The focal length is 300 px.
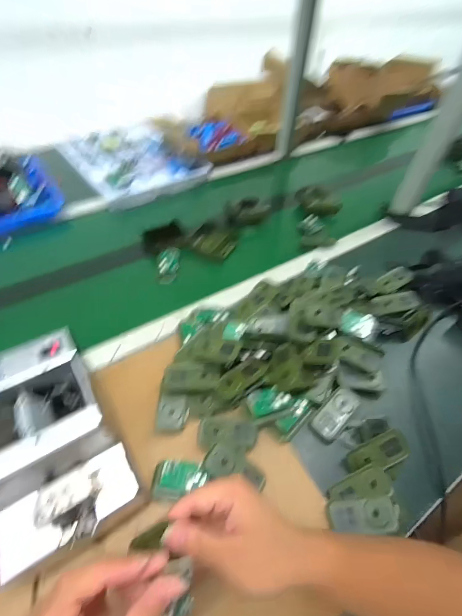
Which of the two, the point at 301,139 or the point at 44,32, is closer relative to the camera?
the point at 301,139

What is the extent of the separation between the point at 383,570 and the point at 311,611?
0.305 ft

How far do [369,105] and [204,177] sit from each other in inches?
31.14

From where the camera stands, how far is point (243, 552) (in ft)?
0.827

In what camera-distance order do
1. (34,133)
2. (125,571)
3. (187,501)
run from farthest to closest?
(34,133), (187,501), (125,571)

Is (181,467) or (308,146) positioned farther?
(308,146)

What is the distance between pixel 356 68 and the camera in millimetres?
1221

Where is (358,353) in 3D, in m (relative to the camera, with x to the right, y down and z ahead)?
(0.198, 0.070, 0.470)

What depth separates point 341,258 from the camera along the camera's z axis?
644 millimetres

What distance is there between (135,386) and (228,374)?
148 mm

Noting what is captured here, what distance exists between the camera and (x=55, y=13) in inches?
66.59

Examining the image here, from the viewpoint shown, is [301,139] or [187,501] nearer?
[187,501]

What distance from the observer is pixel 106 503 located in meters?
0.298

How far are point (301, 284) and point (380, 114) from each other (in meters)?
1.131

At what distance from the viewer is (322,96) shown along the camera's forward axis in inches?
51.61

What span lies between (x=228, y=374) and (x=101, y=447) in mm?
183

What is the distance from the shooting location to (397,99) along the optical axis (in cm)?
123.1

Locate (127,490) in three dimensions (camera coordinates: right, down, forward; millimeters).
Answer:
(-104, 182, 304)

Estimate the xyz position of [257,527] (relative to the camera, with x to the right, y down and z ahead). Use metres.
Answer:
(0.023, 0.190, 0.263)

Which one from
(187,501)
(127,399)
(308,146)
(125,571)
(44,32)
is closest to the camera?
(125,571)

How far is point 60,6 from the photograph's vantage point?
166.9 cm

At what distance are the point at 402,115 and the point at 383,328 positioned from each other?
1.188m

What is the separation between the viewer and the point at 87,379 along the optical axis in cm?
30.5
